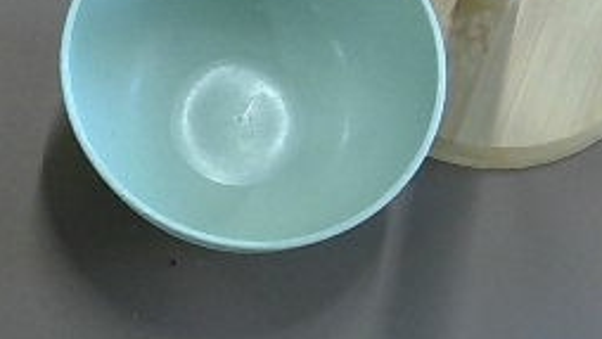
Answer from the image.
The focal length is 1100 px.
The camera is 409mm above the table.
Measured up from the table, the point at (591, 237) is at 0mm.
